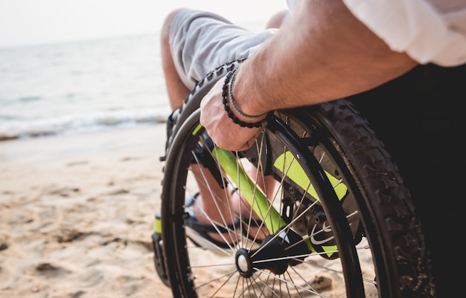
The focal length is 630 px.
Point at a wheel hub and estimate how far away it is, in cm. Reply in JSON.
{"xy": [272, 254], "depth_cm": 111.7}
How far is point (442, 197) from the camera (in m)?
0.922
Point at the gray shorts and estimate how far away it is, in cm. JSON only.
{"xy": [208, 43], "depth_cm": 130.5}
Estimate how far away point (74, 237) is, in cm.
191.2
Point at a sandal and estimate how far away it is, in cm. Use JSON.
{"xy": [205, 229], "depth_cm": 144.6}
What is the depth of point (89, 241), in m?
1.879
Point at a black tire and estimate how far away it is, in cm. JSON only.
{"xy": [345, 209], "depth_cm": 105.0}
